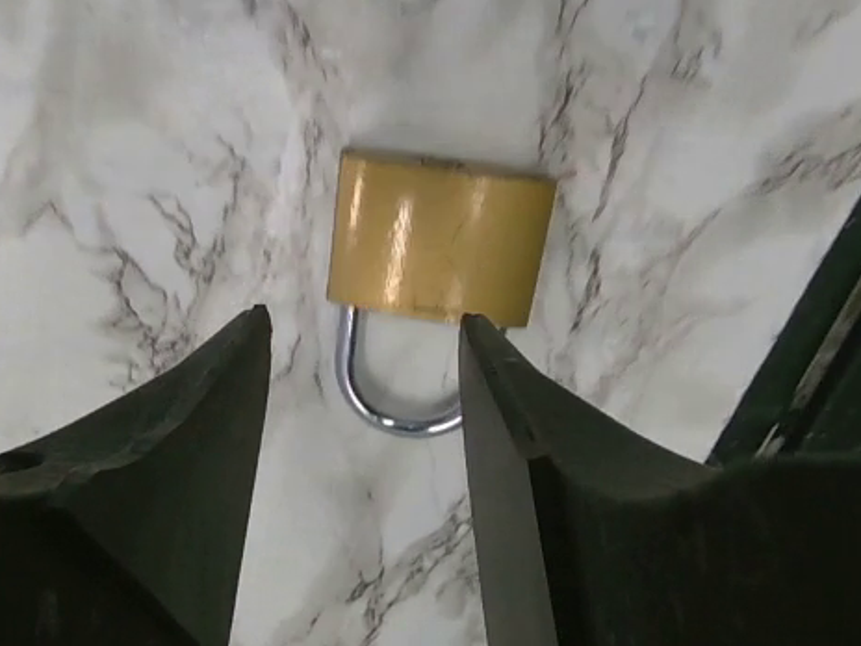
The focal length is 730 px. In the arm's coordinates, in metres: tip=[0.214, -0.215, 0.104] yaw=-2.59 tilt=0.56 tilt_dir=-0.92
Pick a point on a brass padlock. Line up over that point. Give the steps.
Brass padlock: pixel (438, 238)
Spot straight below the gripper: (391, 226)
Error right in the image ≈ 0.015 m
Error up in the image ≈ -0.003 m
Image right, in the arm's axes = (cos(yaw), sin(yaw)) = (cos(-2.59), sin(-2.59)) = (-0.852, -0.524)
Image up, in the arm's axes = (-sin(yaw), cos(yaw)) = (0.524, -0.852)
Move = error right * image right + error up * image up = 0.015 * (-0.852, -0.524) + (-0.003) * (0.524, -0.852) = (-0.014, -0.005) m
New position = tip + move = (0.214, -0.215) + (-0.014, -0.005) = (0.200, -0.220) m
Length of the move = sqrt((-0.014)^2 + (-0.005)^2) = 0.015 m
Lined up already (within 0.02 m)? 0.015 < 0.02, so yes
